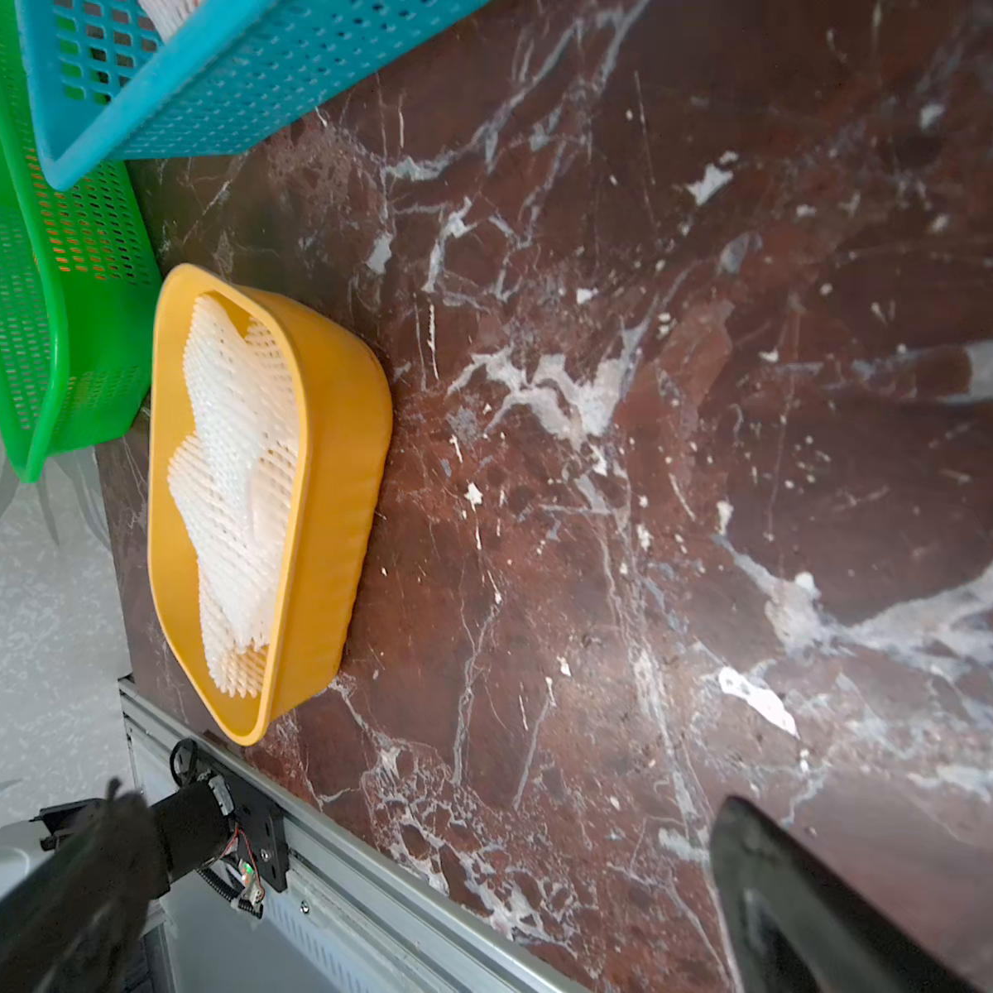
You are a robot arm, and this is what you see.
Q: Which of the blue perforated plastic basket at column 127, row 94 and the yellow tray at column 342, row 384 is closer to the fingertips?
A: the yellow tray
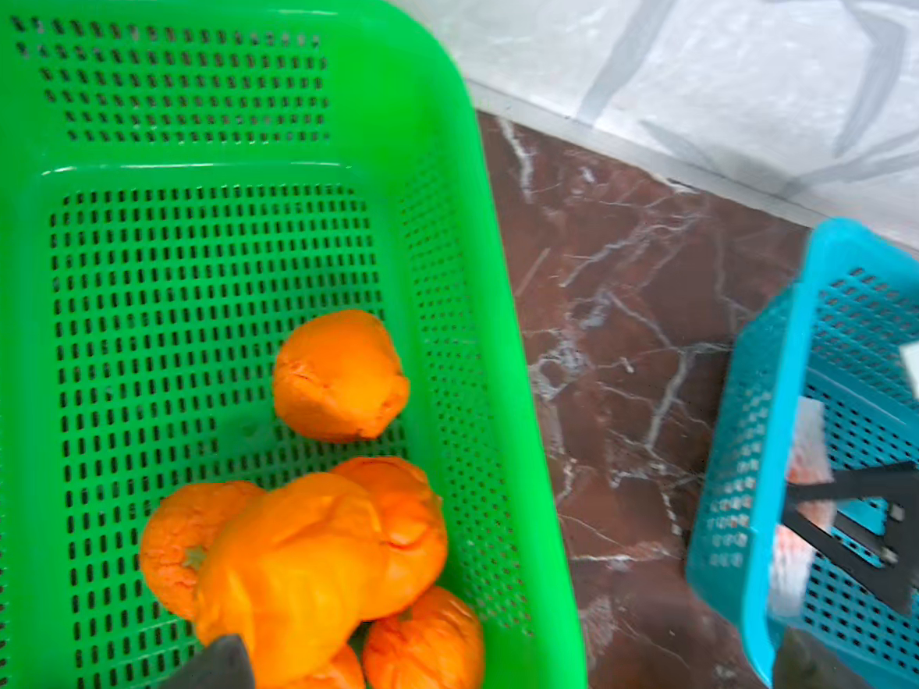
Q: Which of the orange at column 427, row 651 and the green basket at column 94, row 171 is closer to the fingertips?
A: the orange
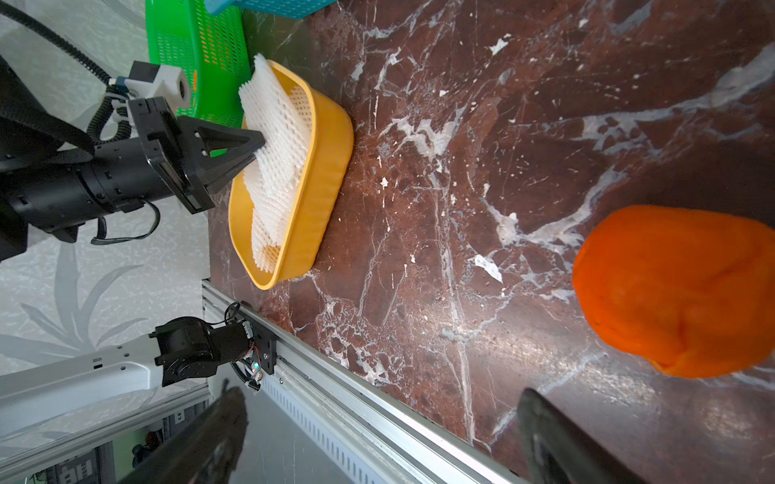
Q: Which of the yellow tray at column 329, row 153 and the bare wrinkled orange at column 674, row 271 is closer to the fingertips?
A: the bare wrinkled orange
